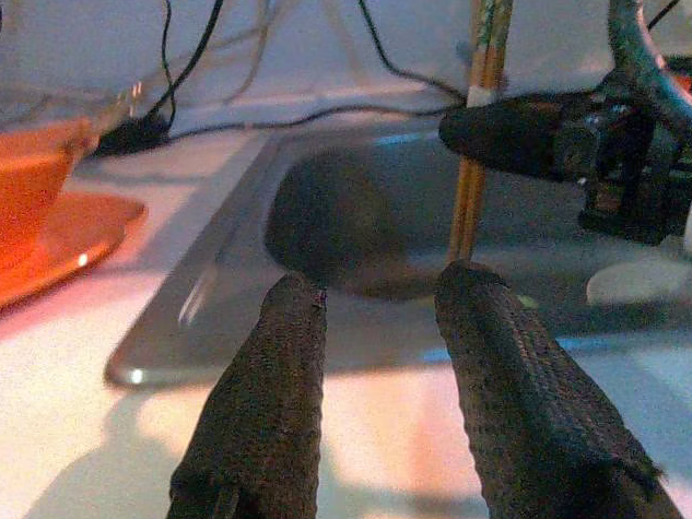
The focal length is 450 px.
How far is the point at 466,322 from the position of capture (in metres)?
0.08

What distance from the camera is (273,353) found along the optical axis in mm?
72

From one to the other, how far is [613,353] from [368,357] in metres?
0.08

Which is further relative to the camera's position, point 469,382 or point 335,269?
point 335,269

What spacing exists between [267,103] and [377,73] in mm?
139

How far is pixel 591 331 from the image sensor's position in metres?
0.15

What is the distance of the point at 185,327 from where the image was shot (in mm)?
172

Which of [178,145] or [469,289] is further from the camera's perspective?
[178,145]

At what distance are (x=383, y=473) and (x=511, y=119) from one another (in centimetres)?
12.5

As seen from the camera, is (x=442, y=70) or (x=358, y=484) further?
(x=442, y=70)

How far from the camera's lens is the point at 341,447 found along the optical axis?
12.2 cm

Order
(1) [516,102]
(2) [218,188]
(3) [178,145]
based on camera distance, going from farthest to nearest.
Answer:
1. (3) [178,145]
2. (2) [218,188]
3. (1) [516,102]

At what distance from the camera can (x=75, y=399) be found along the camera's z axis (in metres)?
0.14

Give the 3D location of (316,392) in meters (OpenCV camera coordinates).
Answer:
(-0.005, 0.022, 0.073)

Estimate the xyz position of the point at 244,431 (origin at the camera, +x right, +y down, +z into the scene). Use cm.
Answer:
(-1.4, 2.4, 6.0)

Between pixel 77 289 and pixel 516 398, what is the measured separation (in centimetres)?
21.5

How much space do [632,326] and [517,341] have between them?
111 mm

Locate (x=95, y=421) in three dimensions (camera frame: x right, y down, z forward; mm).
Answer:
(-79, 51, 137)

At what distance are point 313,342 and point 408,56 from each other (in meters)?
0.51

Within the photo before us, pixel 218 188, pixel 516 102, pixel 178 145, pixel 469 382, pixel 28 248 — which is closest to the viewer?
pixel 469 382

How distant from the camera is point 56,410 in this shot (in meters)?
0.14

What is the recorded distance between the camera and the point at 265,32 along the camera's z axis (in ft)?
1.63

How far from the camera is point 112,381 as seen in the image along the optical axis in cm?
14.8
